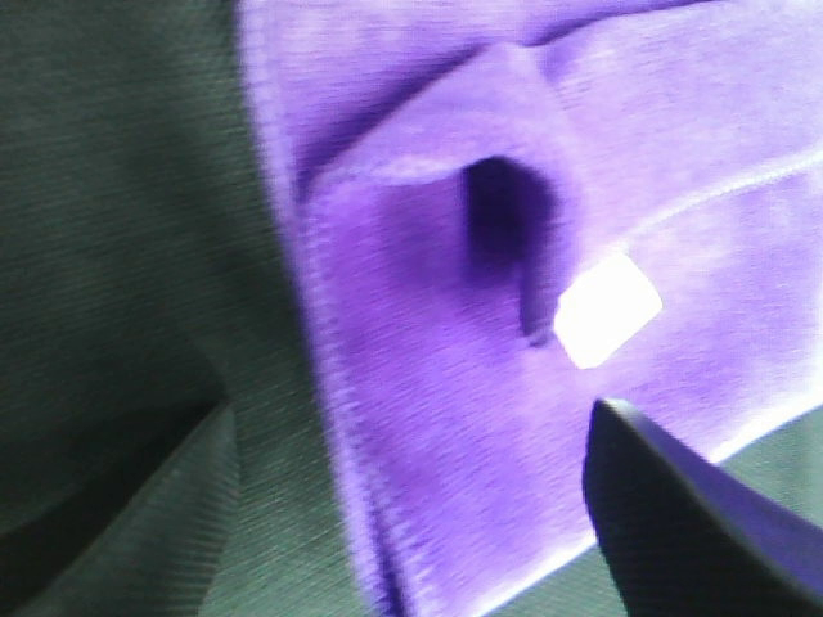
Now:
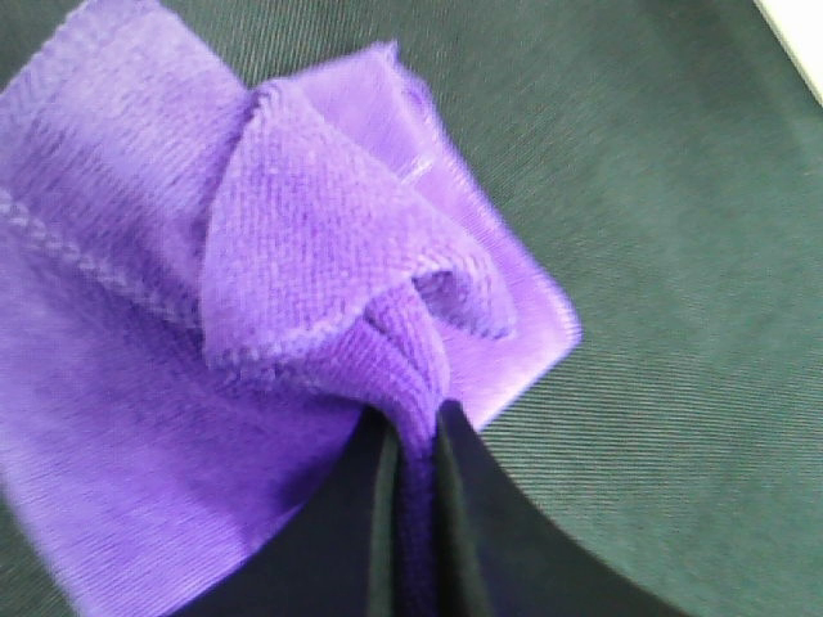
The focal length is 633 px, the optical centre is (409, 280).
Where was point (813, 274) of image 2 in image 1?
out of view
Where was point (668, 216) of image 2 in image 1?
out of view
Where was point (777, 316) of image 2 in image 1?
out of view
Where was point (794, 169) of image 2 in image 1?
out of view
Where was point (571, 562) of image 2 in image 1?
on the gripper
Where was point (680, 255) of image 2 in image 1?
out of view
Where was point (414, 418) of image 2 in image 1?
moved
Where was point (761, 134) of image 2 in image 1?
out of view
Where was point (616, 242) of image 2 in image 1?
out of view
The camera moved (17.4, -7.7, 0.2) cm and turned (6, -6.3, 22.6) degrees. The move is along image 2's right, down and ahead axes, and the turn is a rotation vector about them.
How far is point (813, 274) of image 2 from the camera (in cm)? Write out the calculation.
In image 1: out of view, so can't triangulate
Estimated depth ~ 32.9 cm
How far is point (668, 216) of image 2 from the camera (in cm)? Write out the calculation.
In image 1: out of view, so can't triangulate
Estimated depth ~ 28.9 cm
